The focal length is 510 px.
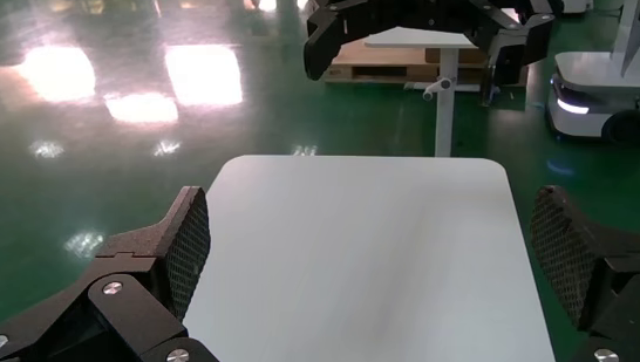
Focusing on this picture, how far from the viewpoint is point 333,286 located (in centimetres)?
68.6

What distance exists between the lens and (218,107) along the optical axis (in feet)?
8.609

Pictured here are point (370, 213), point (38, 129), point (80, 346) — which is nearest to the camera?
point (80, 346)

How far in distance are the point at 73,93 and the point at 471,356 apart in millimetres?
2755

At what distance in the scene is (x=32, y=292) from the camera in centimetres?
162.3

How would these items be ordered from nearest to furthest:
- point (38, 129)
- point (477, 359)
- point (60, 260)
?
point (477, 359)
point (60, 260)
point (38, 129)

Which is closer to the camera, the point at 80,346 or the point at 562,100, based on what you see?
the point at 80,346

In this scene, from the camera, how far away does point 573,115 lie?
2.030 metres

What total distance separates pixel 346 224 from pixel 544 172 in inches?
51.06

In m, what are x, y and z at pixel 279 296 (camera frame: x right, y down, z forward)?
(-0.053, 0.152, 0.672)

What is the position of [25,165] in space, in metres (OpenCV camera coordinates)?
(-1.272, -0.067, 2.212)

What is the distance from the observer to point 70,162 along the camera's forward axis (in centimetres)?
222.8

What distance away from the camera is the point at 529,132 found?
205.7cm

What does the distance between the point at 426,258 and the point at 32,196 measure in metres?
1.840

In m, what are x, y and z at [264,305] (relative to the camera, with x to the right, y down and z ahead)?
(-0.071, 0.160, 0.660)

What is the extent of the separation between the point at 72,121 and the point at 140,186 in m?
0.747

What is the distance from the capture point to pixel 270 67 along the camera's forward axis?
9.916 ft

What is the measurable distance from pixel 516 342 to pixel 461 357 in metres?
0.074

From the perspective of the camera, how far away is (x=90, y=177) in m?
2.126

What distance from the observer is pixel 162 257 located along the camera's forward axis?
4.81 inches

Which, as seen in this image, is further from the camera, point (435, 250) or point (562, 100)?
point (562, 100)

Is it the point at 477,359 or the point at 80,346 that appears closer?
the point at 80,346

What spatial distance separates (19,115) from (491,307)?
2.644 m
